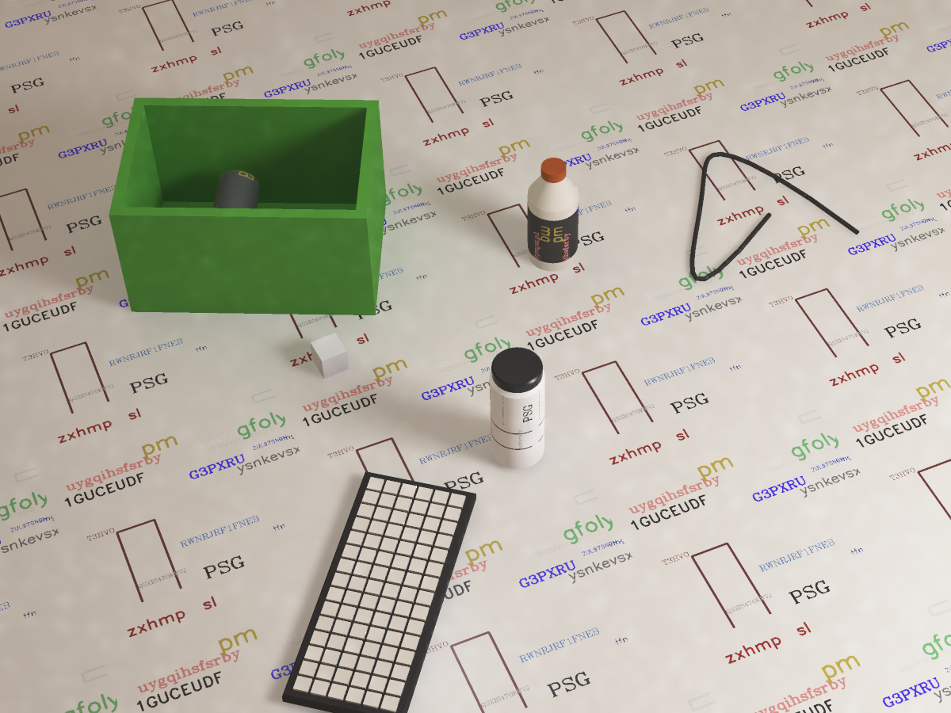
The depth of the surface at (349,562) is 2.2 meters.
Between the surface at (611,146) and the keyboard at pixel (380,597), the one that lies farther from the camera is the surface at (611,146).
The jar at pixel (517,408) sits 2.2 meters from the camera.
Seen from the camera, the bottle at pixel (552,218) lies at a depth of 2.4 meters.
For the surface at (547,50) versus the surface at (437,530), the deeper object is the surface at (547,50).
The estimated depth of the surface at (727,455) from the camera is 2.3 meters.
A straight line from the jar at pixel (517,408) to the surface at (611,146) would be 0.6 meters long.
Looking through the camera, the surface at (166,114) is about 2.4 meters away.
